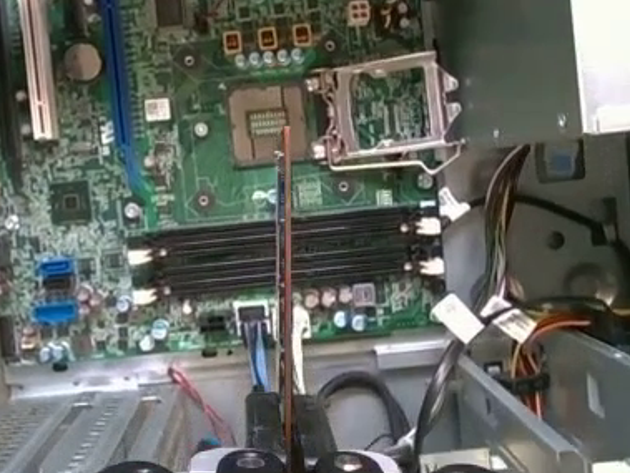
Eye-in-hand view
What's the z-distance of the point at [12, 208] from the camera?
About 34.0 cm from the camera.
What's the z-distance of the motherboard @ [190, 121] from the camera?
About 34.5 cm from the camera.
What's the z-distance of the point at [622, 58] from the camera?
About 21.7 cm from the camera.
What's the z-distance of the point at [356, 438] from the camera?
About 38.0 cm from the camera.
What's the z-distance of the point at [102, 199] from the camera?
About 34.4 cm from the camera.
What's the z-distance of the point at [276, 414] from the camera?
About 15.3 cm from the camera.
